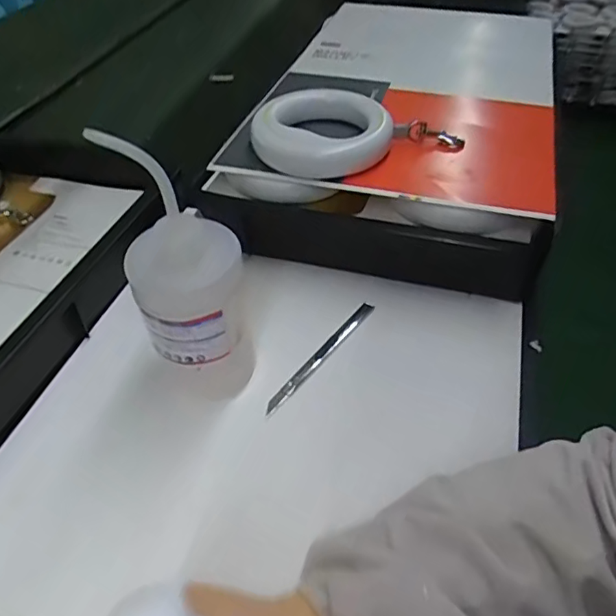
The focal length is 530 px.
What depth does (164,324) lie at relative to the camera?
0.363m

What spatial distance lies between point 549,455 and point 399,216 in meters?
0.241

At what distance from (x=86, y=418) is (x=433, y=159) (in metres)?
0.411

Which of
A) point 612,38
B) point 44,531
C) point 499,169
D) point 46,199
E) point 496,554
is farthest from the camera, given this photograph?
point 612,38

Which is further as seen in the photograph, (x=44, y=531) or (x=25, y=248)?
(x=25, y=248)

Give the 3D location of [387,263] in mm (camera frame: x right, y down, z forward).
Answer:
(75, -42, 503)

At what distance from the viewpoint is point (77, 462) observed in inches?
18.41

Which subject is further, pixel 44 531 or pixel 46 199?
pixel 46 199

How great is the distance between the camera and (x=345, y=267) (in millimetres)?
530

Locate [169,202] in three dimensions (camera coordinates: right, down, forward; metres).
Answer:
(-0.087, -0.067, 0.335)

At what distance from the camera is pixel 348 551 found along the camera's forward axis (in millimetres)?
288

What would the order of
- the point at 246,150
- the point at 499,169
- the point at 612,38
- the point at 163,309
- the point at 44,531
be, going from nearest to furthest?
the point at 163,309 → the point at 44,531 → the point at 246,150 → the point at 499,169 → the point at 612,38

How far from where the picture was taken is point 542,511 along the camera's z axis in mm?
283

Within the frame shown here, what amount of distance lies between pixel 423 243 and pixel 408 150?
0.113 m

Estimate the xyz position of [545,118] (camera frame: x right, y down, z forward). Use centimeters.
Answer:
(26.9, -21.5, 60.4)

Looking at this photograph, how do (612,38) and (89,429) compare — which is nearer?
(89,429)

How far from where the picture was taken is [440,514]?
0.964ft

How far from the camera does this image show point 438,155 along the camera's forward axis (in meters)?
0.532

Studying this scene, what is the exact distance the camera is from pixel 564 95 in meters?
2.113

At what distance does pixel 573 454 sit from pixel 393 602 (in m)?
0.135

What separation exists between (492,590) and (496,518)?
0.118 feet

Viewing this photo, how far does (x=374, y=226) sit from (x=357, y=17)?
0.593 m

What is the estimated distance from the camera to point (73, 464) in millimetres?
466
